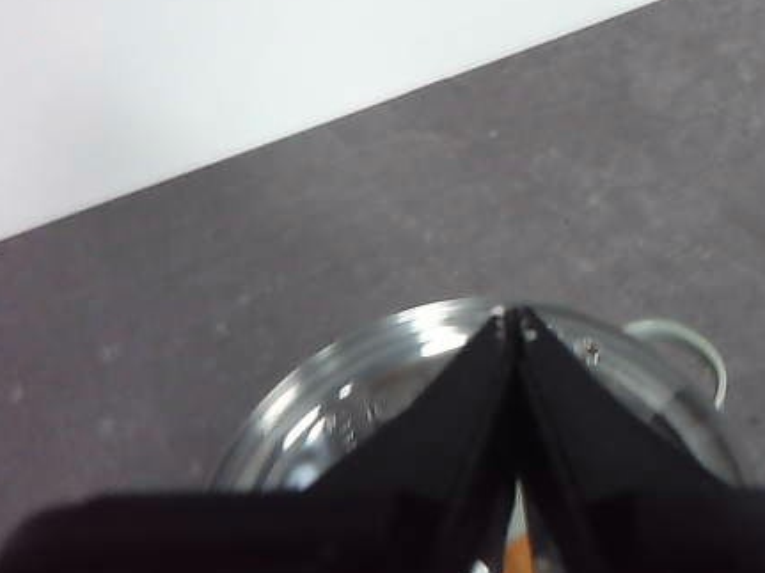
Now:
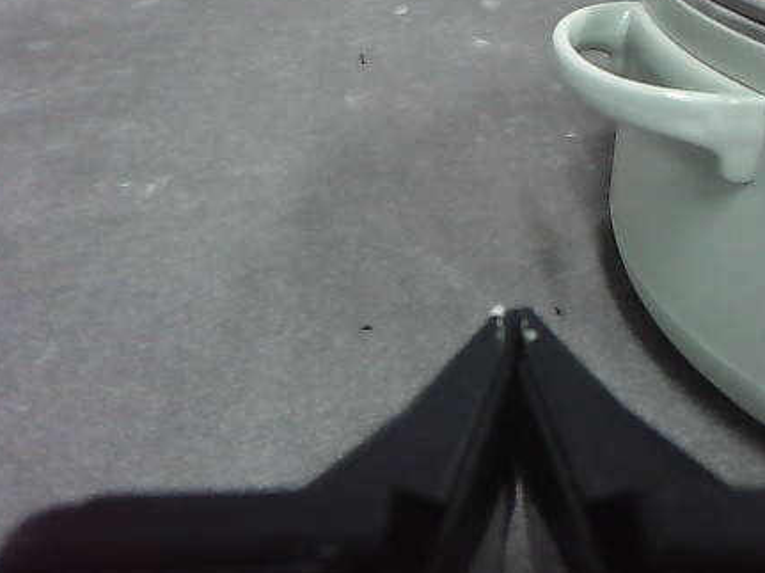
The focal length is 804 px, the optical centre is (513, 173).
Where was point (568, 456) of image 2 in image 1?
on the gripper
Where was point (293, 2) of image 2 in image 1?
out of view
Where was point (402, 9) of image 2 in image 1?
[20, 399]
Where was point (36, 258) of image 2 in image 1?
out of view
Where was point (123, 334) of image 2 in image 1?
out of view
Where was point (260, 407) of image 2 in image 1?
out of view
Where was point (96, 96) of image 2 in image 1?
out of view
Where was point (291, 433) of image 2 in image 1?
out of view
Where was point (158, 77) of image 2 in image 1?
out of view
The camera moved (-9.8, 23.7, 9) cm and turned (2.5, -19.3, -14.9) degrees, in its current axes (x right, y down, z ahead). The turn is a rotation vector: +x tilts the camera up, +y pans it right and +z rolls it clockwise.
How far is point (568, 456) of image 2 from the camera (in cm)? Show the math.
Same point in image 1: it moves with the camera, so can't triangulate
Depth: about 8.4 cm
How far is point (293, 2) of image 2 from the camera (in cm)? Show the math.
Same point in image 1: out of view, so can't triangulate
Depth: about 58.8 cm
